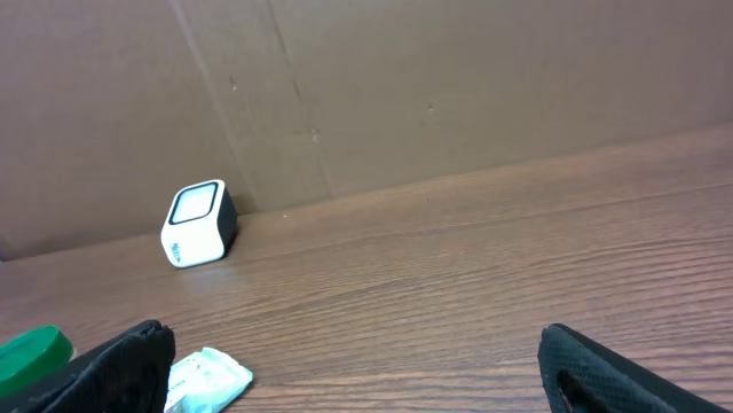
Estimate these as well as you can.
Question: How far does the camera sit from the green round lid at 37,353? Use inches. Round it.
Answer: 12 in.

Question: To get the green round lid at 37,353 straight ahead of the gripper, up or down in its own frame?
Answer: Down.

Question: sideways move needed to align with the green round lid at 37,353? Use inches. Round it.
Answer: 11 in to the left.

